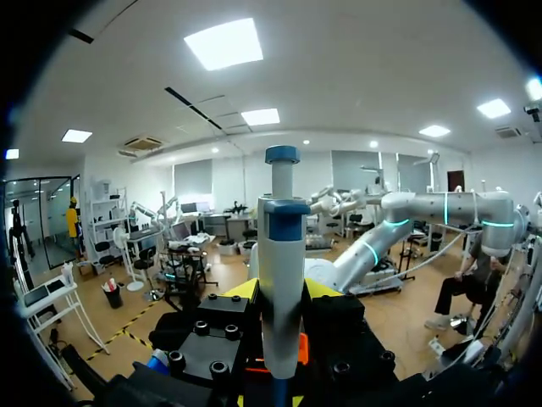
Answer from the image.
**How far is the spot at pixel (146,159) from me, looking through this camera?**
3.72 m.

**What distance is the spot at pixel (207,195) from the camera at?**
5.18 m.

**Compute the depth difference, the spot at pixel (352,231) minus the spot at pixel (398,265).**
2.01 m.

**How far away does the spot at pixel (249,253) sit from the point where this was shot?**
3.61 m.

**Please tell me the depth of the spot at pixel (411,105) as seen from the camera.**
1.85 m.

**From where this photo was taken, how far away is the spot at pixel (394,225)?**
0.51 m.

